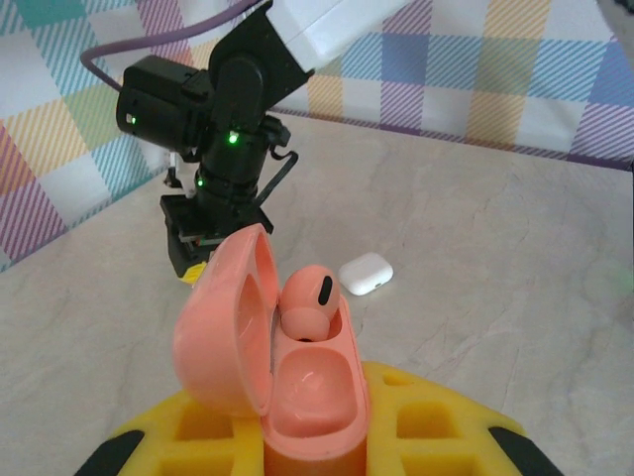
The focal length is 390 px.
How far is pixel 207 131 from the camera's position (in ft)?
1.102

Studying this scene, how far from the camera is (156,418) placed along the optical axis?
0.065 metres

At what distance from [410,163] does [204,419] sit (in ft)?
2.088

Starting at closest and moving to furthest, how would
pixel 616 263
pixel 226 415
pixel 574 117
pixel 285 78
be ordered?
pixel 226 415
pixel 285 78
pixel 616 263
pixel 574 117

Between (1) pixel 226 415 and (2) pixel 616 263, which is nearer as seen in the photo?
(1) pixel 226 415

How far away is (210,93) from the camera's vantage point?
31.0 centimetres

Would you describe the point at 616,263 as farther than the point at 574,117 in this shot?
No

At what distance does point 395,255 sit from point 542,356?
0.620ft

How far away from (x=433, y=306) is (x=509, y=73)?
462 millimetres

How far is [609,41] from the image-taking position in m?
0.556

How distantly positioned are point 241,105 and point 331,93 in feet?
1.984

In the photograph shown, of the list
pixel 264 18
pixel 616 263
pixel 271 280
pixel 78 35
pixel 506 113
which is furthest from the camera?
pixel 506 113

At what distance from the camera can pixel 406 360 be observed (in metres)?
0.369

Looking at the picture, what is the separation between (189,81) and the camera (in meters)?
0.312

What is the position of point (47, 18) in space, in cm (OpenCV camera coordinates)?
(-35.7, -29.8, 52.0)

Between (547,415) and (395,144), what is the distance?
0.509 meters

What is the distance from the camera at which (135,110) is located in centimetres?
31.6

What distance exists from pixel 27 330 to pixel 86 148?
0.303 metres

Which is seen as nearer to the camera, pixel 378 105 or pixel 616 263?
pixel 616 263

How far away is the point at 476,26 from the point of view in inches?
24.84

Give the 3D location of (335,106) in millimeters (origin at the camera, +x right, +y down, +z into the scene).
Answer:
(53, -292, 856)

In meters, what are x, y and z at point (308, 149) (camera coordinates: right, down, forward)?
(-0.005, -0.168, 0.728)

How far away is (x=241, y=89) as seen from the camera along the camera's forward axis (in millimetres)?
278
